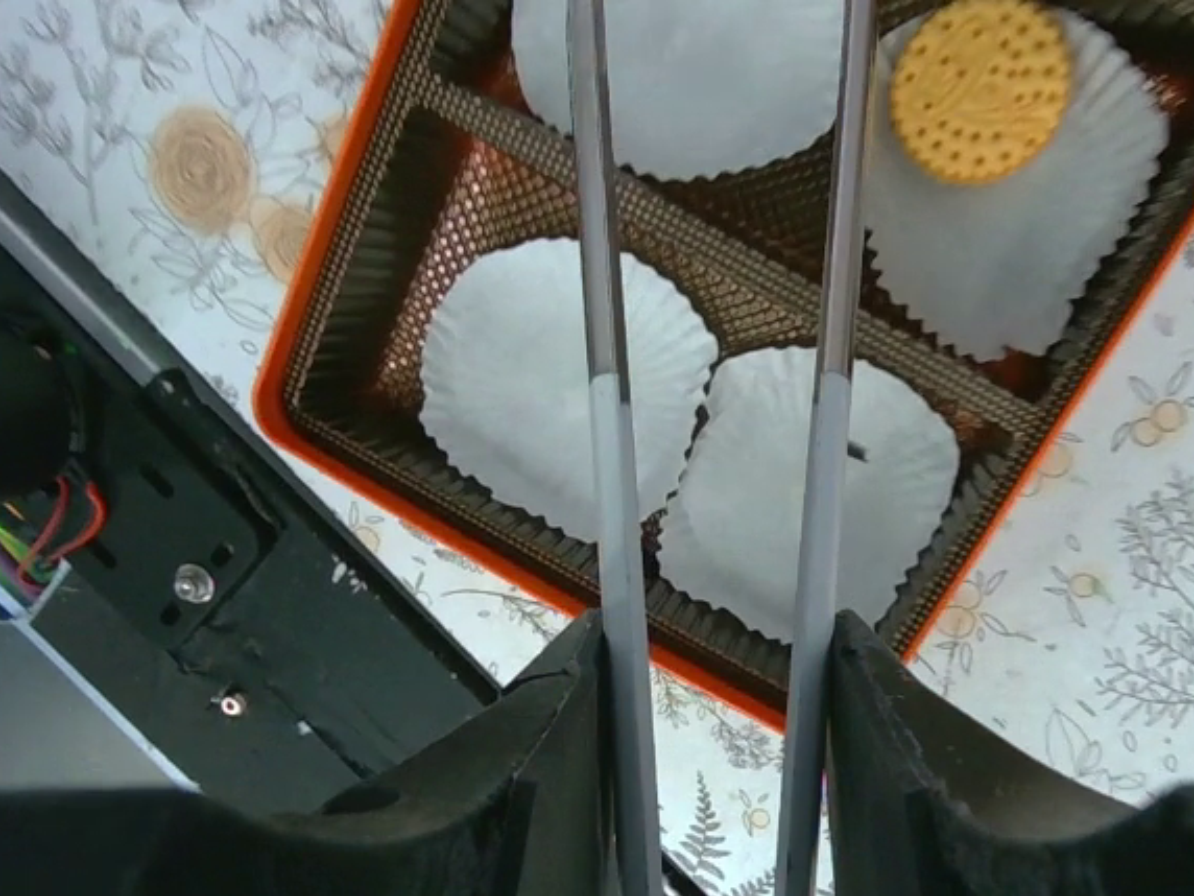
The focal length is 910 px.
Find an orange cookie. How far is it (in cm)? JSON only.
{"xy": [982, 74], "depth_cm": 24.3}
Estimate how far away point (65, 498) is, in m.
0.323
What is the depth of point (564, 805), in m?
0.089
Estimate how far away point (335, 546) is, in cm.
32.9
